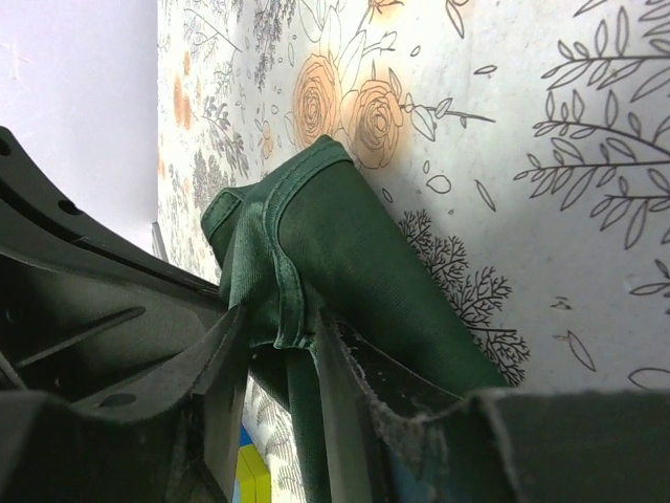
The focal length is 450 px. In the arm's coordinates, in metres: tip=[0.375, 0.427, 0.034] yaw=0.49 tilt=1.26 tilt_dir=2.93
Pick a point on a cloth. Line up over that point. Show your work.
Cloth: pixel (312, 250)
Spot straight below the gripper: (282, 312)
Error right in the picture ≈ 0.016 m
Error up in the picture ≈ 0.023 m
Picture right, in the arm's axes = (cos(yaw), sin(yaw)) = (cos(0.49), sin(0.49)) = (0.882, 0.471)
Picture up, in the arm's axes = (-sin(yaw), cos(yaw)) = (-0.471, 0.882)
Move = error right · picture right + error up · picture up = 0.016 · (0.882, 0.471) + 0.023 · (-0.471, 0.882) = (0.003, 0.028) m
Target = tip + move = (0.375, 0.427) + (0.003, 0.028) = (0.378, 0.455) m
Length of the move = √(0.003² + 0.028²) = 0.028 m
Lined up to begin with (within 0.02 m)? 0.028 ≥ 0.02, so no
